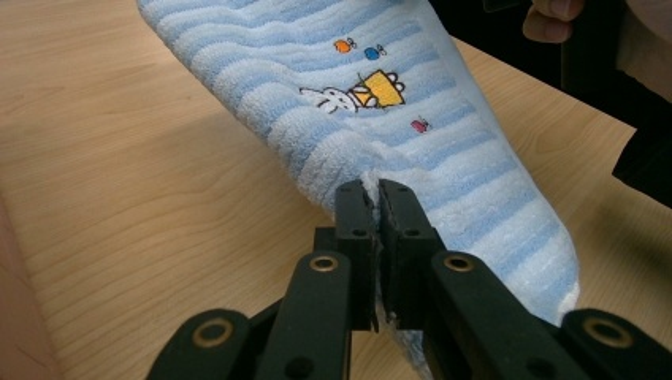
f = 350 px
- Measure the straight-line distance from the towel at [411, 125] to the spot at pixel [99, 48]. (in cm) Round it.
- Measured in 3D, the distance from the towel at [411, 125] to the spot at pixel [99, 48] is 30 cm.
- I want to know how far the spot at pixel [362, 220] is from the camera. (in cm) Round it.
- The camera is separated from the spot at pixel [362, 220] by 9 cm.
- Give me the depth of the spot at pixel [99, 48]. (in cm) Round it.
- The z-distance from the camera to the spot at pixel [99, 48] is 31 cm.
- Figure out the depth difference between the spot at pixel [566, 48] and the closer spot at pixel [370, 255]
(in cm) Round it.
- The camera's distance to the spot at pixel [566, 48] is greater than its distance to the spot at pixel [370, 255] by 10 cm.
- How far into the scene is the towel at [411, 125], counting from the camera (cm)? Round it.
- The depth of the towel at [411, 125] is 17 cm.
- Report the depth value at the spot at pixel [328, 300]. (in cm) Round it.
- The z-distance from the camera to the spot at pixel [328, 300] is 6 cm.
